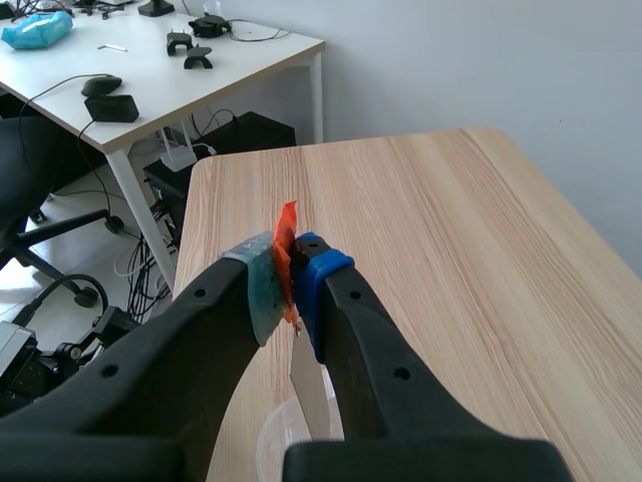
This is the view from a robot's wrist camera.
Pixel (58, 240) or the white desk at (151, 71): which one is nearer the camera? -> the white desk at (151, 71)
Quick one: depth of the plate at (280, 438)? -> 31.0 centimeters
Is pixel (58, 121) in front of pixel (81, 333), as seen from the camera? Yes or no? -> yes
